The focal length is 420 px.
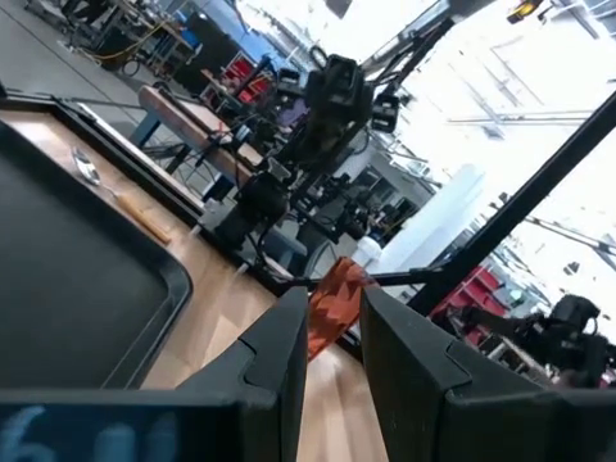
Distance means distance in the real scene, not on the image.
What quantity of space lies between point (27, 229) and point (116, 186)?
10.02 inches

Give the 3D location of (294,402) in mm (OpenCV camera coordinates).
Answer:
(-2, 29, 69)

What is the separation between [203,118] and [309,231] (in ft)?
2.520

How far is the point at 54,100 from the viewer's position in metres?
0.697

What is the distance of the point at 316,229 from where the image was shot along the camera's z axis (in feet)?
6.768

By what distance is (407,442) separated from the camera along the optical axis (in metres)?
0.073

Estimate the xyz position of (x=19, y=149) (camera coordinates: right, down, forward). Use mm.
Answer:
(-349, -99, 494)

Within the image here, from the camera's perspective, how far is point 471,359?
0.222ft

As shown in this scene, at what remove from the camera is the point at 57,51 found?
13.746 feet

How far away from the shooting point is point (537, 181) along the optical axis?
74.7 centimetres

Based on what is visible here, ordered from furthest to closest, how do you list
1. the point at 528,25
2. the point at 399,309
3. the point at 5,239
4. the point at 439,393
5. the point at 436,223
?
the point at 436,223, the point at 528,25, the point at 5,239, the point at 399,309, the point at 439,393

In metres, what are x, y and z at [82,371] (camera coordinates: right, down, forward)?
(-0.174, 0.109, 0.315)

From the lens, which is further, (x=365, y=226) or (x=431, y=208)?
(x=431, y=208)

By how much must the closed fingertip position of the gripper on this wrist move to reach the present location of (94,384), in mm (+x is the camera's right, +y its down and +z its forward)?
(-173, 98, 204)

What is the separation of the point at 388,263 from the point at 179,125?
3.371 m

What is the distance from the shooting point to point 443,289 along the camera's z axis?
2.611ft

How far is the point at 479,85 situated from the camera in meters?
4.890

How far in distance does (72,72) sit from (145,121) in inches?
118.87

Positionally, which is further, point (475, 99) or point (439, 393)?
point (475, 99)

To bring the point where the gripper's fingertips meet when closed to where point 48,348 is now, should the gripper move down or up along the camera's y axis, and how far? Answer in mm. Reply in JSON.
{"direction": "down", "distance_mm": 69}

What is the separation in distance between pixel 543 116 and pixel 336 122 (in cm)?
462.4

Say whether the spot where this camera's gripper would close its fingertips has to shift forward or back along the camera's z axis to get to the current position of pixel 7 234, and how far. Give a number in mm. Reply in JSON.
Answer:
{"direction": "forward", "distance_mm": 268}

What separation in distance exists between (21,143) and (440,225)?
4.477 m

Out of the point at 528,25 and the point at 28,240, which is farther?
the point at 528,25

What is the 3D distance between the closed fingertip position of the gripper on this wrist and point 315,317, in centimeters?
52.5

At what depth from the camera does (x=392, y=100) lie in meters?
0.615

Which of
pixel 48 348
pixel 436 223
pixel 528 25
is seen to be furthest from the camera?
pixel 436 223
